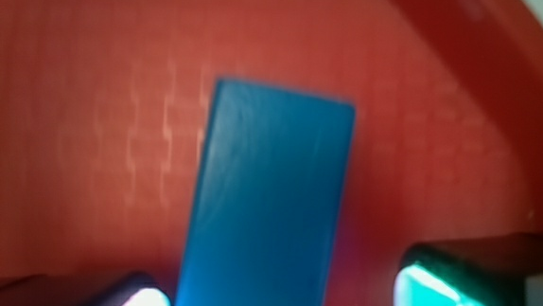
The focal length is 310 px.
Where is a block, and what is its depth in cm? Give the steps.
Pixel: (266, 234)
Endpoints: (190, 225), (331, 249)
Span in pixels = √((331 - 190)² + (249 - 225)²) = 143 px
Actual span ≈ 3.8 cm
Depth = focal length × actual span / span in pixels = 310 × 3.8 / 143 = 8.2 cm
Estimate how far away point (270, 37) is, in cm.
9.8
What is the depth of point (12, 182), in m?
0.09
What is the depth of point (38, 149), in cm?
9.3
